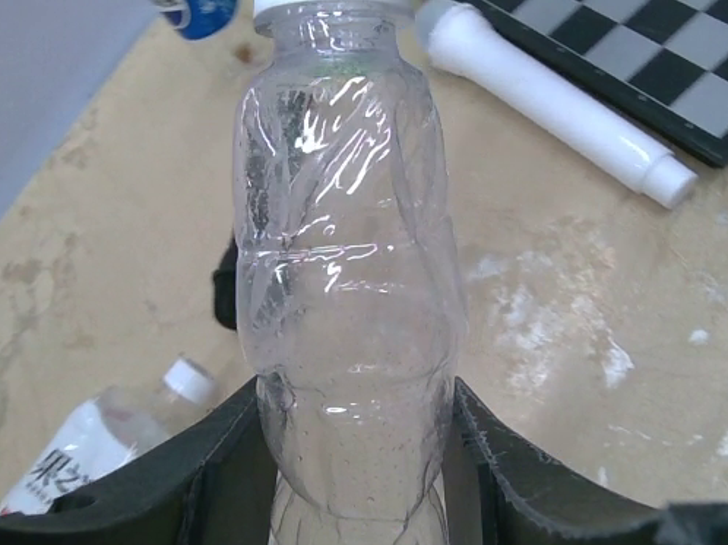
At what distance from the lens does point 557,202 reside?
1.224 feet

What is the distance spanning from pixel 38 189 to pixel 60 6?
0.182 metres

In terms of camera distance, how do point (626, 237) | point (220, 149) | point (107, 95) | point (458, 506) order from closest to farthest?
point (458, 506) < point (626, 237) < point (220, 149) < point (107, 95)

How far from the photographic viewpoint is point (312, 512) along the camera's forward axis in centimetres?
10.9

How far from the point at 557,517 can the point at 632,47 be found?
1.300 ft

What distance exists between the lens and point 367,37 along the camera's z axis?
0.352 ft

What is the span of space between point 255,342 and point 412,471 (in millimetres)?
39

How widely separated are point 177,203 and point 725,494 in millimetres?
442

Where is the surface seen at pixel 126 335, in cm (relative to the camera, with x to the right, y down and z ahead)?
(-18.7, 5.0, 45.5)

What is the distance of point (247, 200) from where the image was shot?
0.356 feet

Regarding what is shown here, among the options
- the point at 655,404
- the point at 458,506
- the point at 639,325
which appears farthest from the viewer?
the point at 639,325

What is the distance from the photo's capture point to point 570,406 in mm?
318

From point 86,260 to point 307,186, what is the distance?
46.4 cm

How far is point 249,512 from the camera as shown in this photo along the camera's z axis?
0.352 feet

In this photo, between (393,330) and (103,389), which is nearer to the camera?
(393,330)

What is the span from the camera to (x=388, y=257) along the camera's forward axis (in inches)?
4.09

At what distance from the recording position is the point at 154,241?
48.6 cm

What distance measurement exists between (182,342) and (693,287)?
35.0 cm

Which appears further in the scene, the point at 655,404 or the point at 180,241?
the point at 180,241

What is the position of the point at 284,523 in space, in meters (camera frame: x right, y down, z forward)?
(-0.016, 0.051, 0.114)

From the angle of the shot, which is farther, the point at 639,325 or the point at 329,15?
the point at 639,325

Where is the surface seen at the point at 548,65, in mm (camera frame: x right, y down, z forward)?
(131, -147, 400)

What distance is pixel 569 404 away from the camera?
0.319 meters
